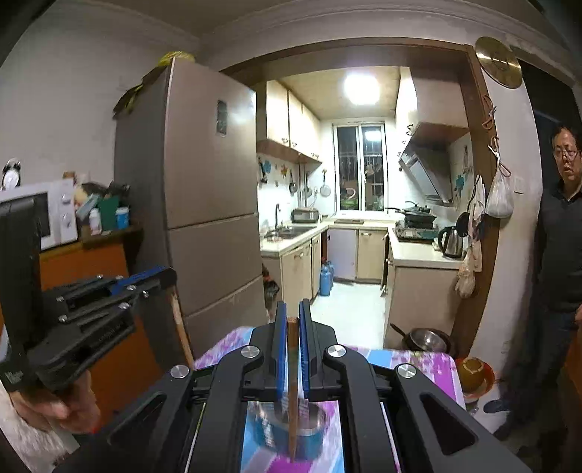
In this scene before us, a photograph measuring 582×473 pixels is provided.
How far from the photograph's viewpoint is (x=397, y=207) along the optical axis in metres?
3.00

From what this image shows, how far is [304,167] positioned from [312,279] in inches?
69.57

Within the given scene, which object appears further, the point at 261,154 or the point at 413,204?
the point at 261,154

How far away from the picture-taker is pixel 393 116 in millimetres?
2730

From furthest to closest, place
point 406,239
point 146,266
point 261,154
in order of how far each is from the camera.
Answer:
point 261,154
point 406,239
point 146,266

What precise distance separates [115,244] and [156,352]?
0.61m

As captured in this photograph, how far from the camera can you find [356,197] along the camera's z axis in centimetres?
334.5

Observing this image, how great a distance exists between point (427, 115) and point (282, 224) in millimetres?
2129

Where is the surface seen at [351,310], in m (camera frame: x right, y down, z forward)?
(0.645, 0.773, 2.281)

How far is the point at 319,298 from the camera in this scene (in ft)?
8.56

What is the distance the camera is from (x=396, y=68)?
1.47m

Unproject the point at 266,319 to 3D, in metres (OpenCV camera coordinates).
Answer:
(-0.152, 0.515, 1.354)

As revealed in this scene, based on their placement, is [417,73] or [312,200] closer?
[417,73]

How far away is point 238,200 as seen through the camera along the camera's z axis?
1.07m

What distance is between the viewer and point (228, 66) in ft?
4.11

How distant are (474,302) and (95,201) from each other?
6.404ft

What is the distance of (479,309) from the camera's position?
3.100 feet

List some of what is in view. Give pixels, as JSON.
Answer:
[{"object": "blue utensil holder", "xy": [288, 432]}]
